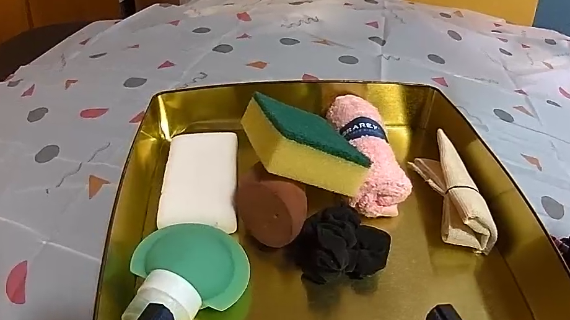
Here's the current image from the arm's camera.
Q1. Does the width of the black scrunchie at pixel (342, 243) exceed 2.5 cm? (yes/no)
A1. Yes

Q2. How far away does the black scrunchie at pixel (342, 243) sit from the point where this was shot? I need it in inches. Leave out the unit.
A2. 9.0

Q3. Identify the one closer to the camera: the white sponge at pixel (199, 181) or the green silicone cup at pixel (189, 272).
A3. green silicone cup

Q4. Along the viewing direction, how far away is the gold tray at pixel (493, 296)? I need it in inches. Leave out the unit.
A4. 9.6

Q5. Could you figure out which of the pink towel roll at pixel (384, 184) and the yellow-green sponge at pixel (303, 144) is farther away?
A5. pink towel roll

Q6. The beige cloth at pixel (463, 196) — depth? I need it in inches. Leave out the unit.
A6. 10.2

